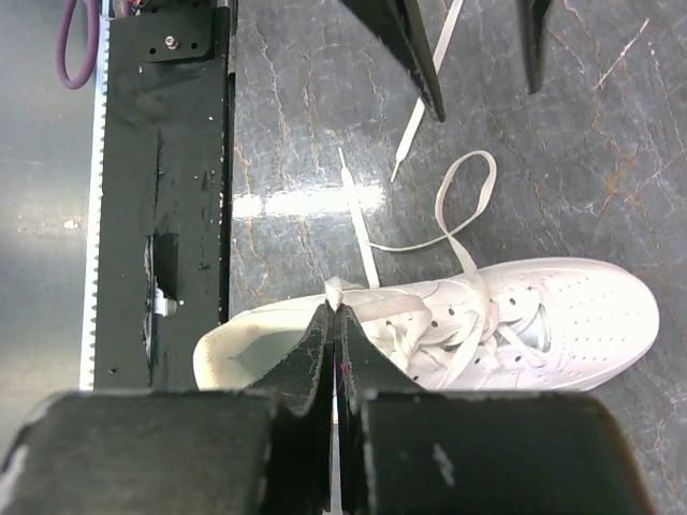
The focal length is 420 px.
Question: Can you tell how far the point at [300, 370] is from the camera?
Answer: approx. 9.0 cm

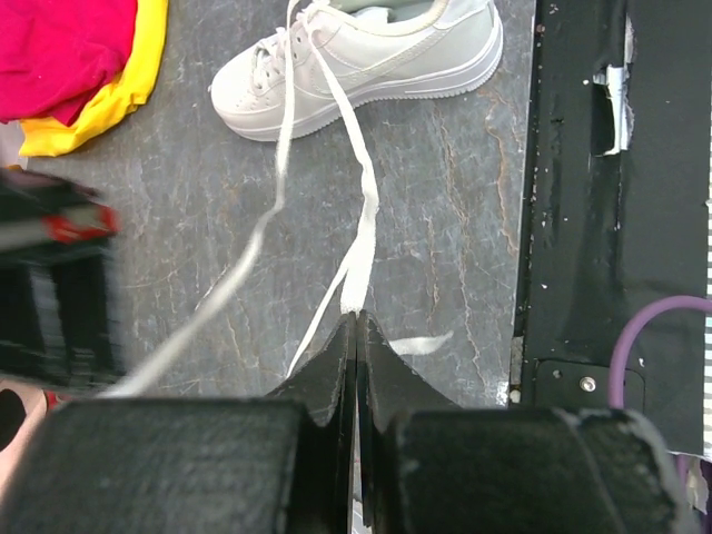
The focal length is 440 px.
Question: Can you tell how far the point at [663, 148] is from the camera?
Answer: approx. 30.8 cm

